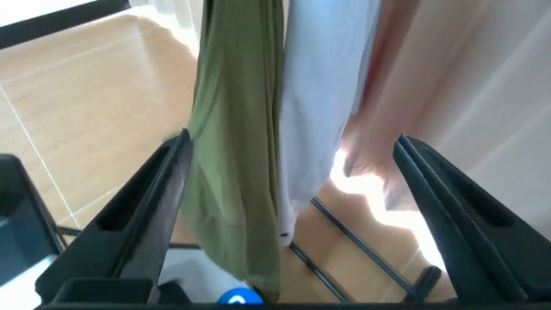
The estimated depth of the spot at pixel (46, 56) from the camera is 128 centimeters.
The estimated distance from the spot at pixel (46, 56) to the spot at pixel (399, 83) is 153 centimeters.
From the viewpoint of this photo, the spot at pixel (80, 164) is 99 centimeters away.
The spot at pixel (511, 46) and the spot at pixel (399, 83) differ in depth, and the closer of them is the spot at pixel (511, 46).
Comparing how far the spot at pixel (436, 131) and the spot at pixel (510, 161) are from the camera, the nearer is the spot at pixel (510, 161).
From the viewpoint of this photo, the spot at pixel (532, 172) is 51 centimeters away.
